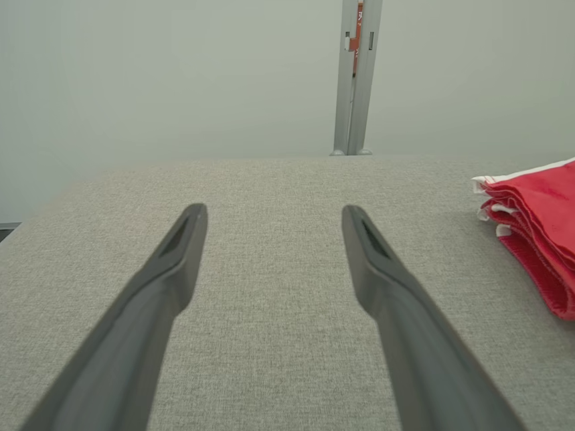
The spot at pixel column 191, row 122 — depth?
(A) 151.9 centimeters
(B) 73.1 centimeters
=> (B) 73.1 centimeters
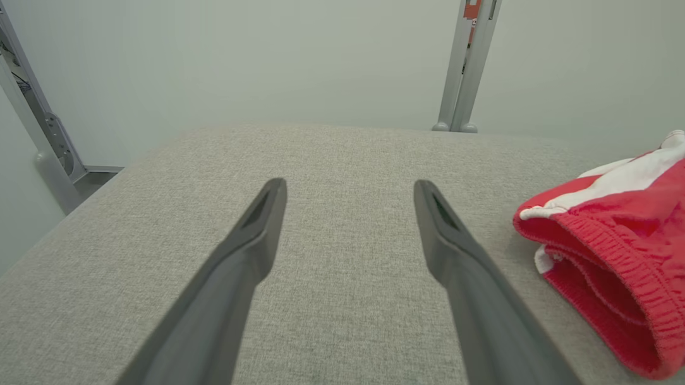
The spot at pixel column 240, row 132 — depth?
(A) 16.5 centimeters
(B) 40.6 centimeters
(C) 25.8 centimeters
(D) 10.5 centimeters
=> (B) 40.6 centimeters
